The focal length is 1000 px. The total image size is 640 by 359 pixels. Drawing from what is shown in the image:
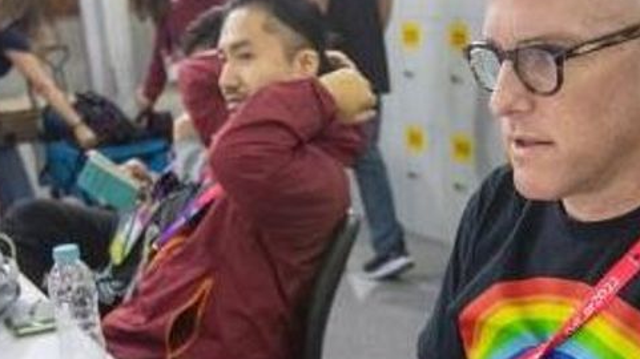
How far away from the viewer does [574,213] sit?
111 centimetres

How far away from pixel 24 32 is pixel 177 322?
385 cm

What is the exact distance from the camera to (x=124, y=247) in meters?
2.47

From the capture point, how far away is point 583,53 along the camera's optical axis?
986 mm

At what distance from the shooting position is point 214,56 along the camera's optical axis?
239 cm

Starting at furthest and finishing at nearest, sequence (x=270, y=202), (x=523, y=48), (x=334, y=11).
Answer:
1. (x=334, y=11)
2. (x=270, y=202)
3. (x=523, y=48)

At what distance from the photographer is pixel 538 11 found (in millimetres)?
1002

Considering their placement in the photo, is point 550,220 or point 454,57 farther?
point 454,57

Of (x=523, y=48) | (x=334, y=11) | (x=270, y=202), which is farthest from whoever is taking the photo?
(x=334, y=11)

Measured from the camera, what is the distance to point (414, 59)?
15.8 feet

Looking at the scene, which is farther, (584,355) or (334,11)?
(334,11)

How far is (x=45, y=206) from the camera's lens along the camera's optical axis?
3.06m

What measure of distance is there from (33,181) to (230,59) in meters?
3.92

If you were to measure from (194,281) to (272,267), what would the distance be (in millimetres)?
145

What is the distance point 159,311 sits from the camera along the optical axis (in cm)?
192

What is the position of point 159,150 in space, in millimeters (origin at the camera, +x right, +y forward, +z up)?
(-725, 4749, 124)

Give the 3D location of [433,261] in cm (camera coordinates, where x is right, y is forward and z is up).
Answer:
(52, 456, -37)

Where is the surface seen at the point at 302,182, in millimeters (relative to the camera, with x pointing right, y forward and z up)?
(-28, 1803, -7)

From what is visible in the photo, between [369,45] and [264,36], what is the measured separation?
8.01ft

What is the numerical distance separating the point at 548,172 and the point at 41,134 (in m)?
4.37

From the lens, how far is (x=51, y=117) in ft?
16.1

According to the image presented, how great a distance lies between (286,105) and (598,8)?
3.05ft
